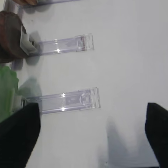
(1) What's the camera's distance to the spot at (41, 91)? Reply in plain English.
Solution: In this image, the depth of the spot at (41, 91) is roughly 13.3 inches.
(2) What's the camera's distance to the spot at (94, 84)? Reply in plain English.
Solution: In this image, the depth of the spot at (94, 84) is roughly 12.8 inches.
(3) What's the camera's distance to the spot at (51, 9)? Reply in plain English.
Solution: In this image, the depth of the spot at (51, 9) is roughly 16.0 inches.
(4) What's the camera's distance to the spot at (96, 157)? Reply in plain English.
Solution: In this image, the depth of the spot at (96, 157) is roughly 11.0 inches.
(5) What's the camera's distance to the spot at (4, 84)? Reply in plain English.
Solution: In this image, the depth of the spot at (4, 84) is roughly 10.4 inches.
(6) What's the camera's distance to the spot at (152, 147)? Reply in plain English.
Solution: In this image, the depth of the spot at (152, 147) is roughly 4.3 inches.
